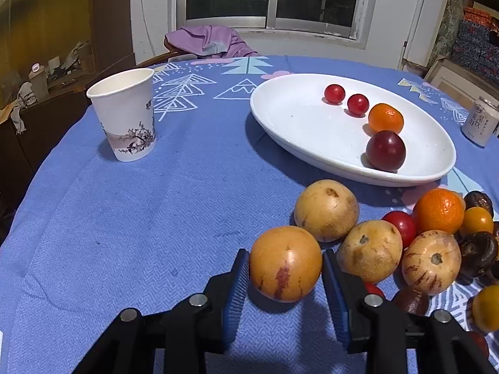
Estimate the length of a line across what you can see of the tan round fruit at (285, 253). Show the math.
Real size ~ 3.8 cm
Edges: (285, 226), (285, 301)
Size in pixels = 301 - 226 = 75 px
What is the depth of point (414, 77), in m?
0.569
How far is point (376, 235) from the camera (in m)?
0.134
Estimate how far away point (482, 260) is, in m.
0.127
